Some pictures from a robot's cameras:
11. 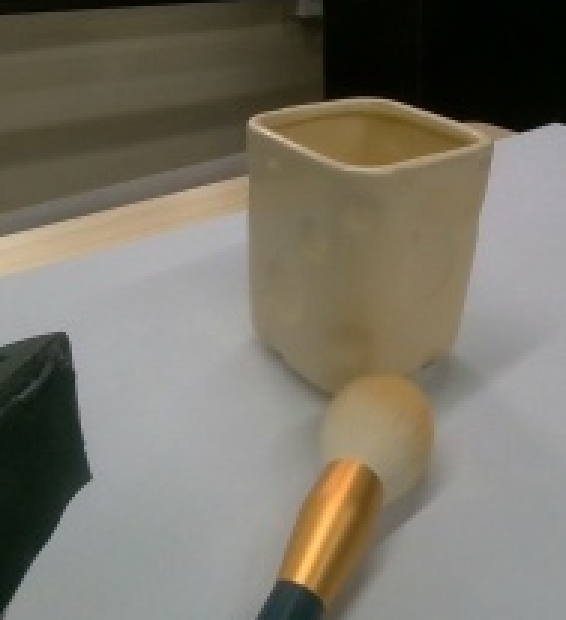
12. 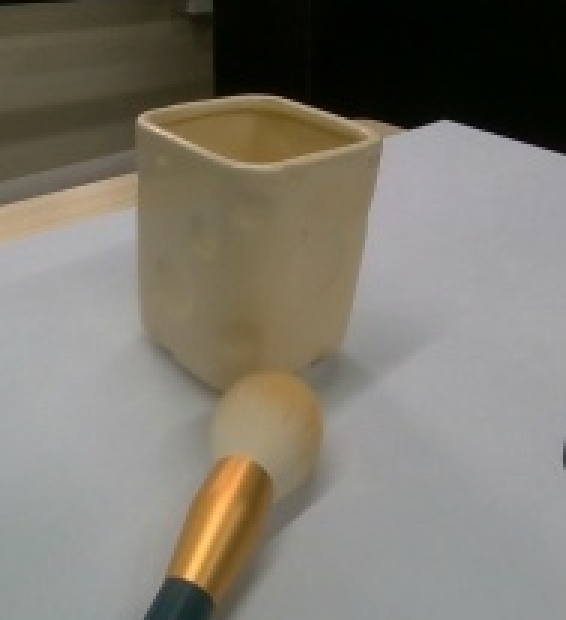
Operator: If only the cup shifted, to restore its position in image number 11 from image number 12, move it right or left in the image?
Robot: Right.
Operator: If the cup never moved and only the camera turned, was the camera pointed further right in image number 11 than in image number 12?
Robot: No.
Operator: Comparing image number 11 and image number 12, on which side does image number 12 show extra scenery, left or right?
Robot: Right.
